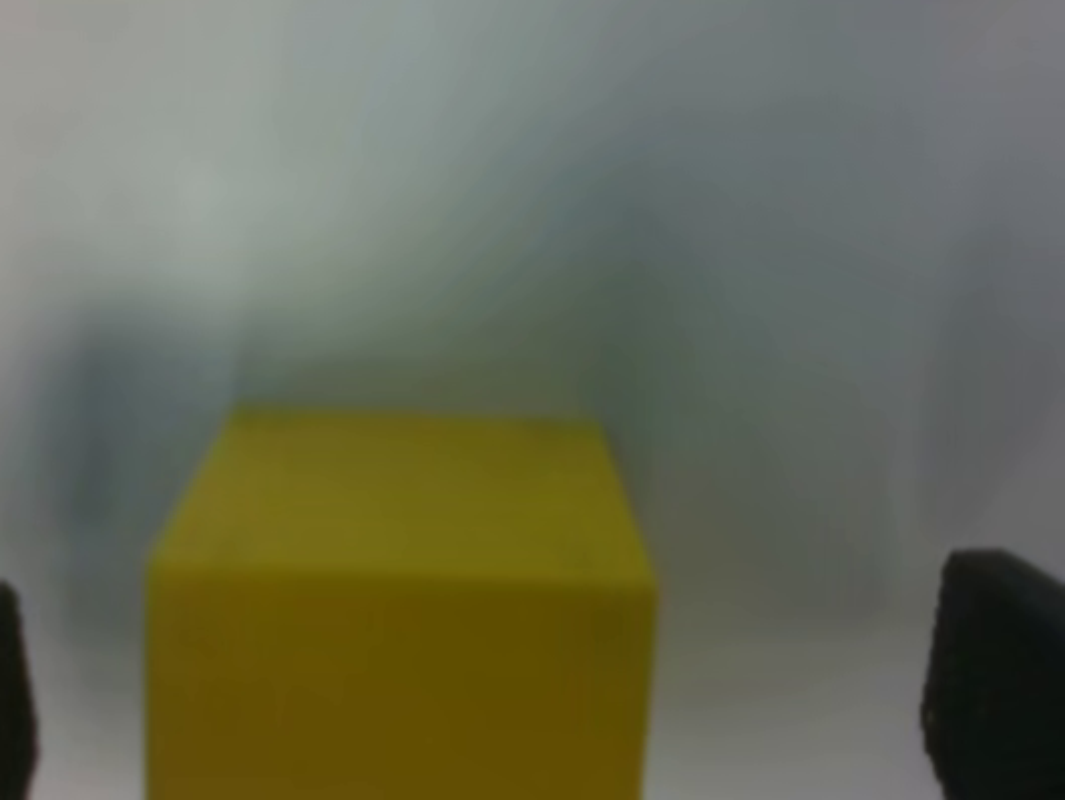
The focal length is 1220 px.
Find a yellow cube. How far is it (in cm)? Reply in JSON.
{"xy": [404, 600], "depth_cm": 8.9}
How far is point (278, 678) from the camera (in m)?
0.09
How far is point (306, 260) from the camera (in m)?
0.13
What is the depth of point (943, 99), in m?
0.12
